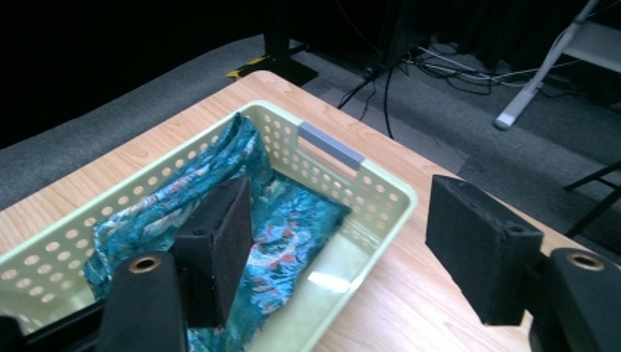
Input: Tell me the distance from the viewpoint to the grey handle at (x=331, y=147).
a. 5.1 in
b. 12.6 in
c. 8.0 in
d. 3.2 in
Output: b
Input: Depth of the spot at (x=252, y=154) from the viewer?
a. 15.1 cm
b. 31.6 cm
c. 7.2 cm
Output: b
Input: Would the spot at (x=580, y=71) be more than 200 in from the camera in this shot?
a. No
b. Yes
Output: a
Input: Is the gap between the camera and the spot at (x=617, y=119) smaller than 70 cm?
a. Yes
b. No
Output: b
